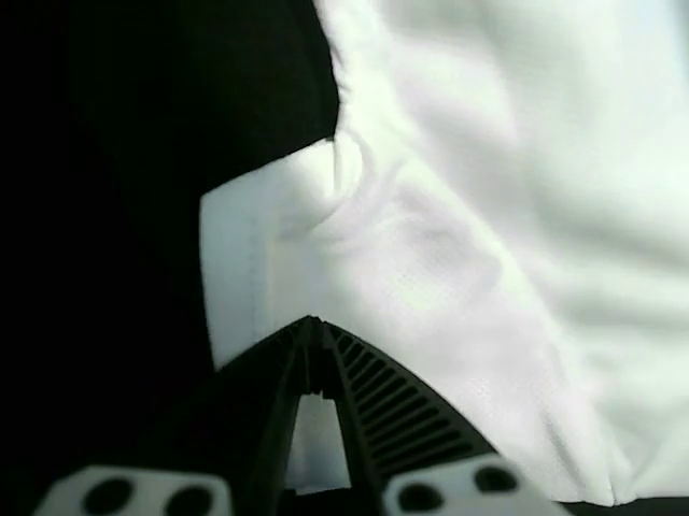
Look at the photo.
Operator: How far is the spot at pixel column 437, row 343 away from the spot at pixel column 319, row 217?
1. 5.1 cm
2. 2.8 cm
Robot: 1.
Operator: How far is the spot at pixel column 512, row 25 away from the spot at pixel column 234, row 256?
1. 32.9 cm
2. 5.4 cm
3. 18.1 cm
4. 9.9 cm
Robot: 4.
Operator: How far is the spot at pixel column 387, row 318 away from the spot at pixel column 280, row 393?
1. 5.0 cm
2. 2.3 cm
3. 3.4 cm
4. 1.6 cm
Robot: 1.
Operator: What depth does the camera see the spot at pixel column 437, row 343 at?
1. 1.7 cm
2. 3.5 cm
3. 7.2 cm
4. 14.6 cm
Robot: 4.
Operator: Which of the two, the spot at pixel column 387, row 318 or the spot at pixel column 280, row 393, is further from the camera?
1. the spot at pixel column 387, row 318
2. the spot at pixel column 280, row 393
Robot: 1.
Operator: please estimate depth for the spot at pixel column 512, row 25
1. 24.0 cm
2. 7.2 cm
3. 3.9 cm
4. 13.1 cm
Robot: 4.
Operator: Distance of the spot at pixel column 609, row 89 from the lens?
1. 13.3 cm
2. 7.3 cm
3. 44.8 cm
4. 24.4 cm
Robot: 1.
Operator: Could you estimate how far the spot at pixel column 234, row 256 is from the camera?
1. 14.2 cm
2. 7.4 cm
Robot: 1.
